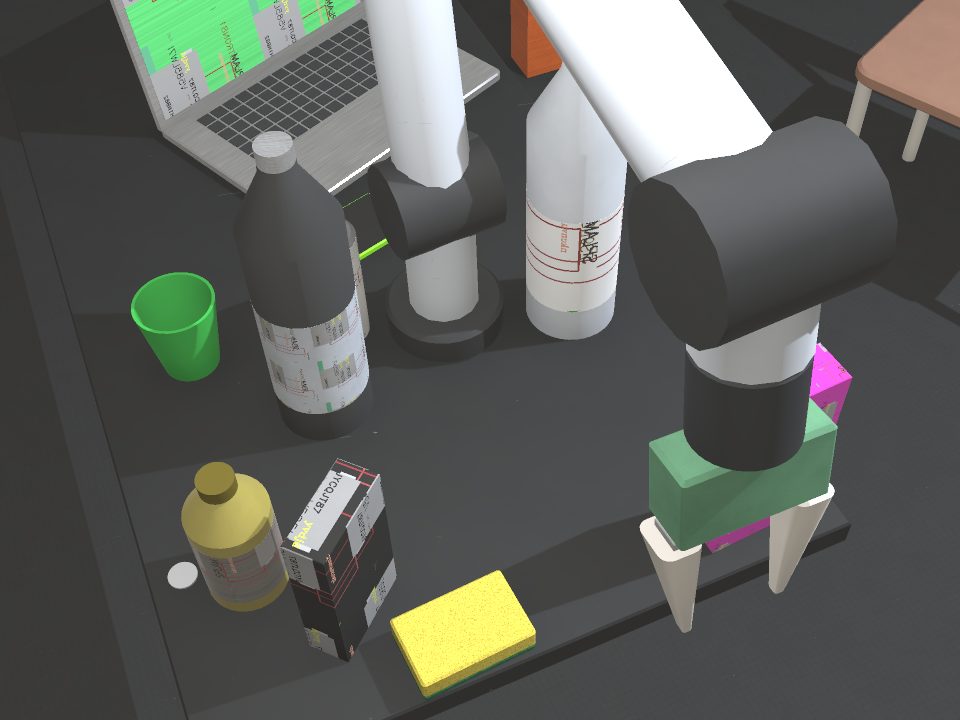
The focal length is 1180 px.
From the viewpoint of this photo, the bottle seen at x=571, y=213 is 1017 millimeters away.
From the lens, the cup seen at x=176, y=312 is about 1129 millimeters away.
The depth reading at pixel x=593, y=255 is 1060 millimeters.
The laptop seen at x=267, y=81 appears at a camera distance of 1400 millimeters.
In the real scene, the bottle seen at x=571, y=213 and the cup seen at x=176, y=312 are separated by 396 millimeters, point to point.
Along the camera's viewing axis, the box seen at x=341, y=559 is 846 millimeters out.
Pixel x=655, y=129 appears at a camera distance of 574 millimeters.
